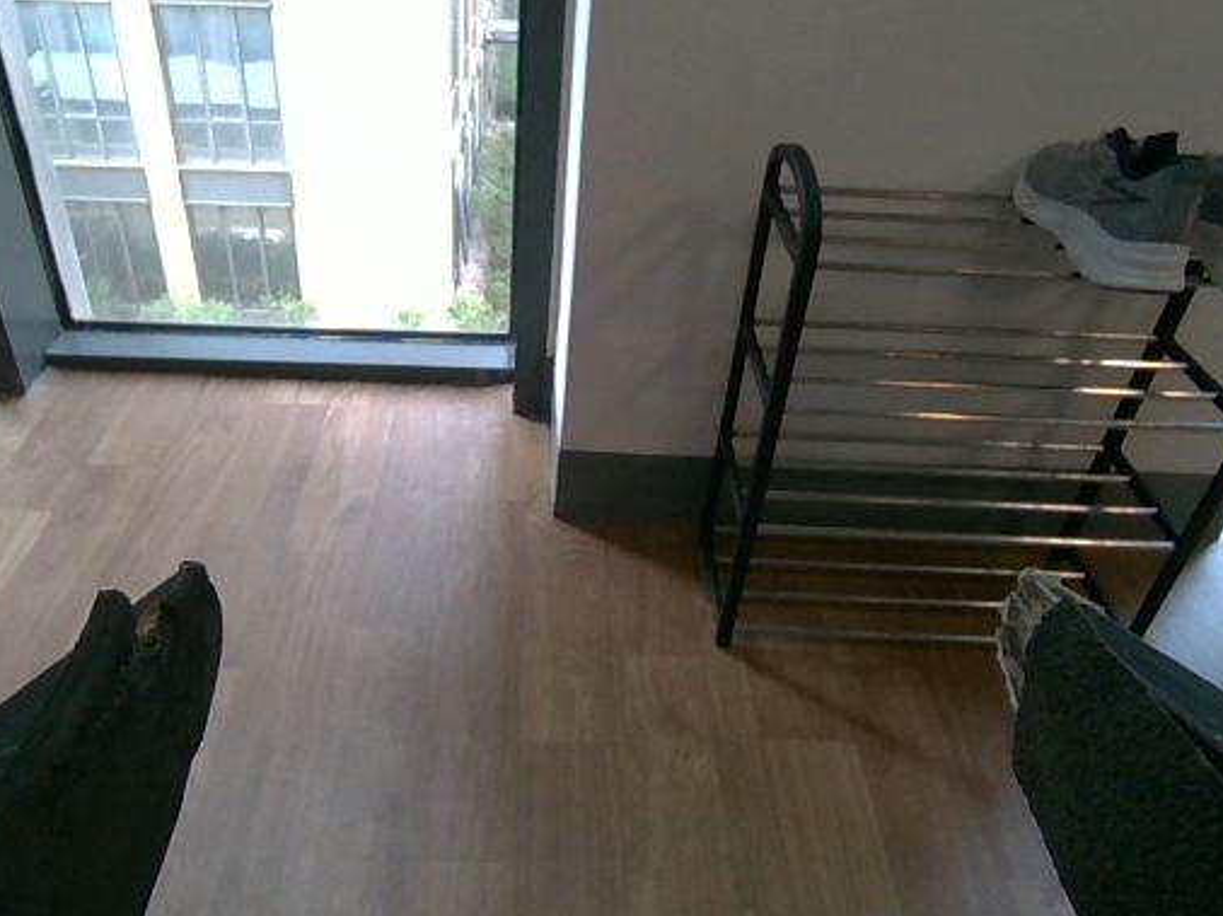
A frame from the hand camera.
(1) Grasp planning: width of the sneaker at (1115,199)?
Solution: Approximately 142 mm.
